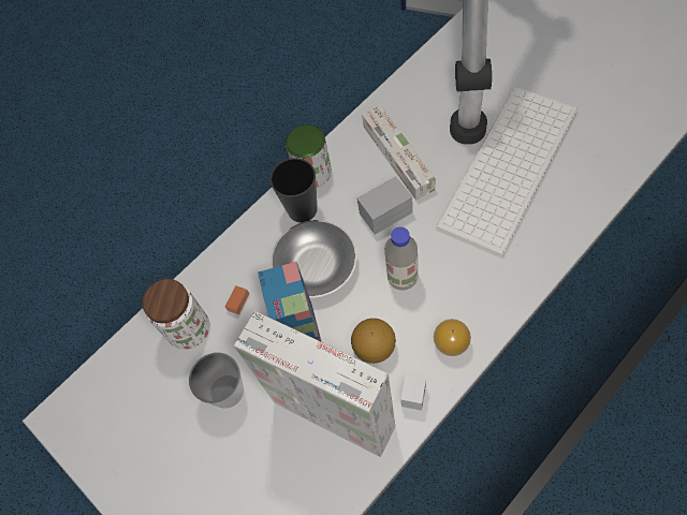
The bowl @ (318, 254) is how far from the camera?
129 centimeters
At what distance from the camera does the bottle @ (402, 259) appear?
114 centimeters
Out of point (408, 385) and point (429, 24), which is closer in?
point (408, 385)
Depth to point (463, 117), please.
132 centimeters
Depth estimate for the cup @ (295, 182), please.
131 centimeters
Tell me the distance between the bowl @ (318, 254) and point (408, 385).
31 centimeters
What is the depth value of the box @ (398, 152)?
133 centimeters
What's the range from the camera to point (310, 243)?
130 centimeters
